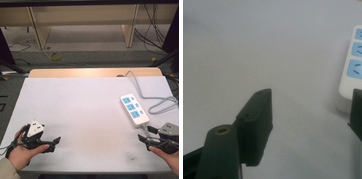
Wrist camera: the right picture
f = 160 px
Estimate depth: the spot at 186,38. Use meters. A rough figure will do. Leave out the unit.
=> 0.34
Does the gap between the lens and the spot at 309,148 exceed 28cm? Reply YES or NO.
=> NO
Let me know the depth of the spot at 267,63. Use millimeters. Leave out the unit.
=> 260
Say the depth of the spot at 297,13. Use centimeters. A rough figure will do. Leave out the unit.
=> 36
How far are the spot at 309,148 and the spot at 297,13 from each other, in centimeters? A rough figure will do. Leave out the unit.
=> 30
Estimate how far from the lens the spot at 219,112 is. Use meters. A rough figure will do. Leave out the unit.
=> 0.21
